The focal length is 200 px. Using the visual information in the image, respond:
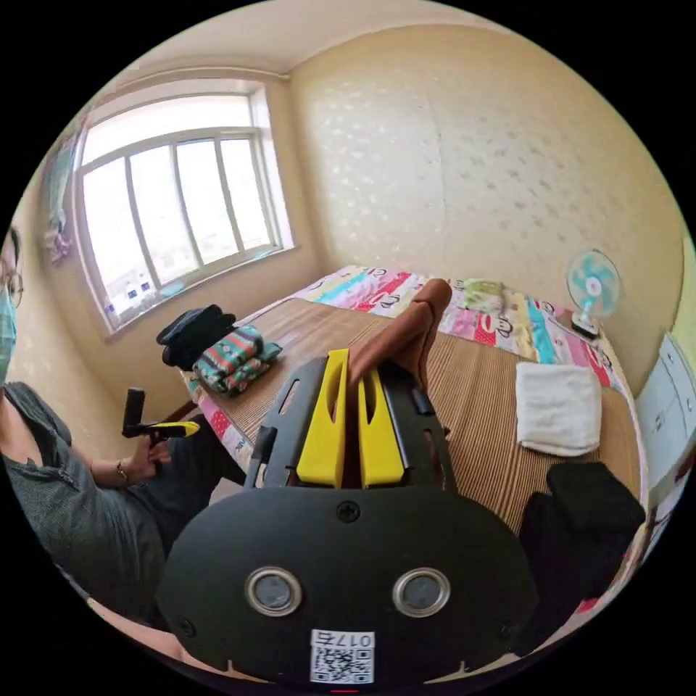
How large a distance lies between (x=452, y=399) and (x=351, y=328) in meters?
0.53

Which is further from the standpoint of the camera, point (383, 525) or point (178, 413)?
point (178, 413)

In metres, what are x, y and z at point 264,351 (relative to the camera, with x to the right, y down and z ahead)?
(-0.300, -0.014, 0.721)

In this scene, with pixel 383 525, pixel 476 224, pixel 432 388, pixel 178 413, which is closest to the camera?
pixel 383 525

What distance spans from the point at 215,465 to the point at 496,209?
1859mm

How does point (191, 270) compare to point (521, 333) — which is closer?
point (521, 333)

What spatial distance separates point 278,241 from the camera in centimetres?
172.7

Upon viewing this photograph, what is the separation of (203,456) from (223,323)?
0.54m

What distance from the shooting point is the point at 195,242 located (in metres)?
1.16

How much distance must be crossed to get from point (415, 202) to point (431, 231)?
0.24 meters

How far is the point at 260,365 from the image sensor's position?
672 mm

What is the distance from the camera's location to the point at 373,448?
0.07m

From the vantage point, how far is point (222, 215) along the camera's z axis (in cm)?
126.3

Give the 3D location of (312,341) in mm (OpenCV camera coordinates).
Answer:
(-143, -55, 852)

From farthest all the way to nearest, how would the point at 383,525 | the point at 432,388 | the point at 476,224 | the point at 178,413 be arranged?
the point at 178,413 → the point at 476,224 → the point at 432,388 → the point at 383,525

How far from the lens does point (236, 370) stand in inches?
24.72

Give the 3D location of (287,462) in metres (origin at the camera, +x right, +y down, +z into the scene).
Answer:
(-0.020, 0.036, 0.061)

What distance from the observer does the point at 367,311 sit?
3.343 ft

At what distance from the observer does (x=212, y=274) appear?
4.219 feet

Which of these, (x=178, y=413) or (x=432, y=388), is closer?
(x=432, y=388)

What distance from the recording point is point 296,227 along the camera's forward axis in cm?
166.7

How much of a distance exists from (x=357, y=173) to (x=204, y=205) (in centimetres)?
124.1

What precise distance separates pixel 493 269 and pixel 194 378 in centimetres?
179.5
